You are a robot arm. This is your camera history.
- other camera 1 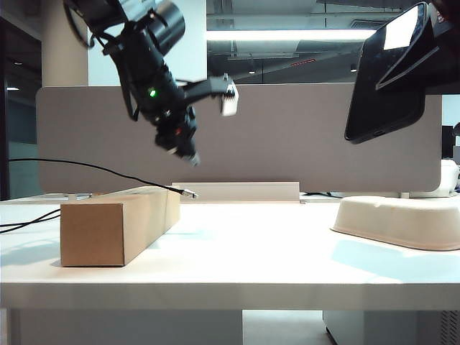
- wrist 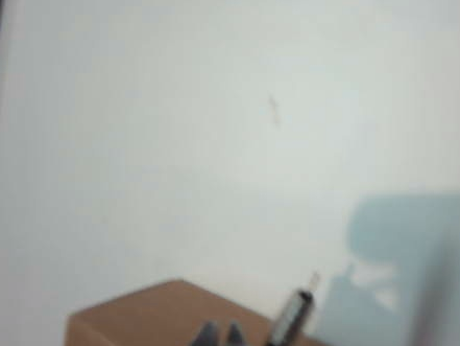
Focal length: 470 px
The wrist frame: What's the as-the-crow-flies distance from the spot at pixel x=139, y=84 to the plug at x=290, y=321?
approx 18.3 cm
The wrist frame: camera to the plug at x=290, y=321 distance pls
Depth: 14.6 cm.
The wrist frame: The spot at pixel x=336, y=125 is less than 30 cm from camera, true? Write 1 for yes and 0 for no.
1
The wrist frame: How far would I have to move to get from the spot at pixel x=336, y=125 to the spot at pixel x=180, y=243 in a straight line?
Around 11.2 cm.
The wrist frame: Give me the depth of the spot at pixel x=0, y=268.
The spot at pixel x=0, y=268 sits about 38.5 cm away.
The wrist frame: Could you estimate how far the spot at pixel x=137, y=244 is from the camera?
Maybe 28.5 cm.
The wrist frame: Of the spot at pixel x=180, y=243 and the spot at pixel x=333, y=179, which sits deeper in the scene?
The more distant is the spot at pixel x=180, y=243.
